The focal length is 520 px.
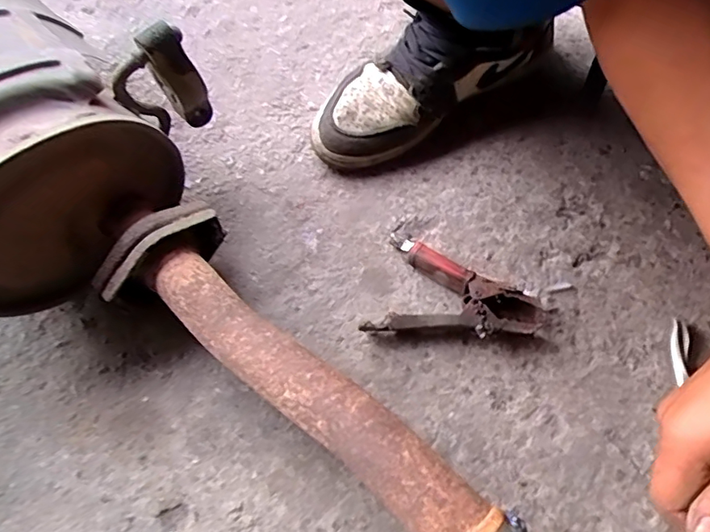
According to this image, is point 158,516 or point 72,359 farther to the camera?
point 72,359

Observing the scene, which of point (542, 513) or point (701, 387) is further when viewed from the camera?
point (542, 513)

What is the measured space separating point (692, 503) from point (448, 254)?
0.803 feet

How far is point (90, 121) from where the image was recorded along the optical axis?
1.167ft

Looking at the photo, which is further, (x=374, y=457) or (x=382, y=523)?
(x=382, y=523)

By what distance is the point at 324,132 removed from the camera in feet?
1.56

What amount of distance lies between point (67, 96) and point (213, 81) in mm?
213

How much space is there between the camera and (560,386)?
0.40 meters

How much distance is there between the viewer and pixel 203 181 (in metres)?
0.50

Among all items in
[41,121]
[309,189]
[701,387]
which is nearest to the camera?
[701,387]

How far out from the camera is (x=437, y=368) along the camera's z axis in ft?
1.34

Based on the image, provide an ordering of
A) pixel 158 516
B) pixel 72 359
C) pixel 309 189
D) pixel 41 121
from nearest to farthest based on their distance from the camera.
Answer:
pixel 41 121 < pixel 158 516 < pixel 72 359 < pixel 309 189

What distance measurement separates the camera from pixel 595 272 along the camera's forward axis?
0.43 meters

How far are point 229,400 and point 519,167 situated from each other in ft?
1.08

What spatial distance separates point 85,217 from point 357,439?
0.869 ft

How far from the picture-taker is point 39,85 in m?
0.34

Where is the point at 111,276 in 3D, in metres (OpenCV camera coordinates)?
(-0.176, 0.008, 0.376)

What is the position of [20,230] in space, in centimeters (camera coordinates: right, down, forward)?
(-23.2, -2.4, 36.1)

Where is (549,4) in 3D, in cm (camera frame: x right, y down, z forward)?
(10.1, -13.6, 27.0)

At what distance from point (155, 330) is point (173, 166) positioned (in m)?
0.14

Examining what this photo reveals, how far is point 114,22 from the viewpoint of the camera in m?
0.58

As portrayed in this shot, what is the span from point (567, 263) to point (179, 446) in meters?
0.34

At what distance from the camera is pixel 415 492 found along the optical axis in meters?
0.28
